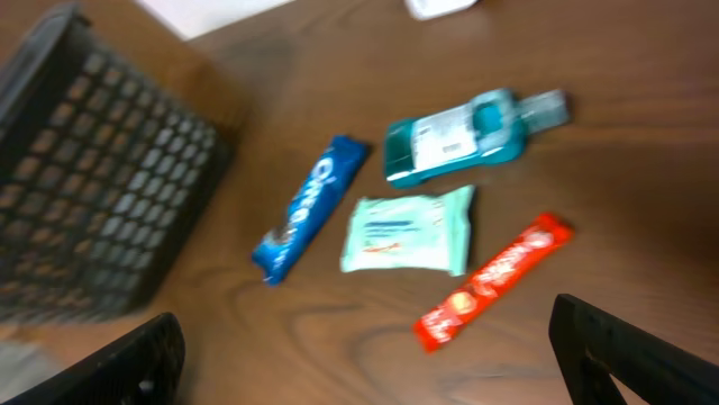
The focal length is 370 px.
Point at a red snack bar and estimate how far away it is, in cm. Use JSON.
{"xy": [547, 234], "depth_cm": 29.1}
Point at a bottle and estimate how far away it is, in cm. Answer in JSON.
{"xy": [473, 135], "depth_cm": 33.3}
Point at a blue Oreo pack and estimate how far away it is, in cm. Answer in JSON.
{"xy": [278, 252], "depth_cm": 43.1}
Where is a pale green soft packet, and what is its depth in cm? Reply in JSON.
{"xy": [408, 232], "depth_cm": 34.8}
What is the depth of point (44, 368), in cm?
68.8
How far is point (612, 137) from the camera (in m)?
0.301
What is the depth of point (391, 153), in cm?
38.1
